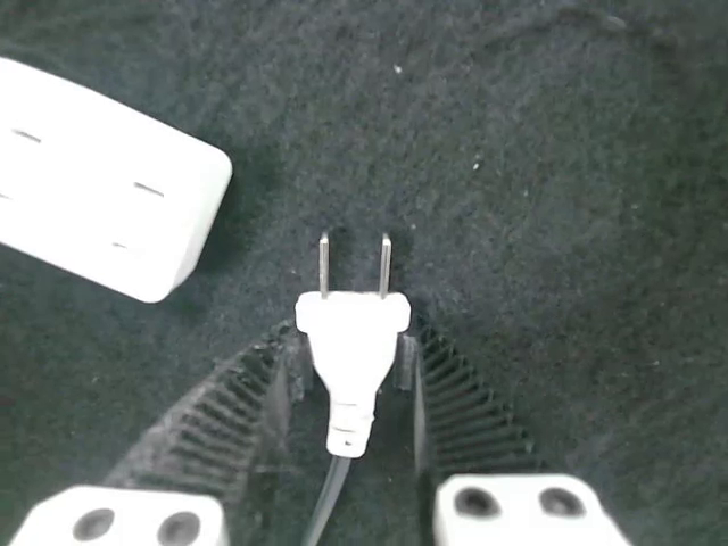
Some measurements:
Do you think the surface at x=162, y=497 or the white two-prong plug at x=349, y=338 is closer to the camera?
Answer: The surface at x=162, y=497.
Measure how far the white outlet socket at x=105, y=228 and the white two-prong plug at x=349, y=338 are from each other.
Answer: 5.3 centimeters.
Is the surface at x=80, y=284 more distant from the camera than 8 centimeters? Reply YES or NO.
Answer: YES.
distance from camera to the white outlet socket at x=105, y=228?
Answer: 9.4 centimeters.
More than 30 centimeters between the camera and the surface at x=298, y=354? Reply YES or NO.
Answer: NO.
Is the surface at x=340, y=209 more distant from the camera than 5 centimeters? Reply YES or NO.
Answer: YES.
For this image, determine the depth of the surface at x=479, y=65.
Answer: 10.1 centimeters.
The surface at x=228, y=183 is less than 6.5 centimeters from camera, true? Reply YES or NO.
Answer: NO.
